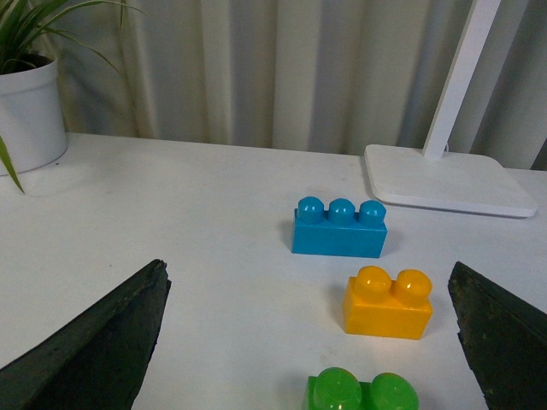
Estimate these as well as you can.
### On a centred gripper, which side is a bumper pad against the white plant pot at 30,112 least needed, left or right?
right

### Would the white plant pot at 30,112 have to move leftward in the picture to reach its centre?
no

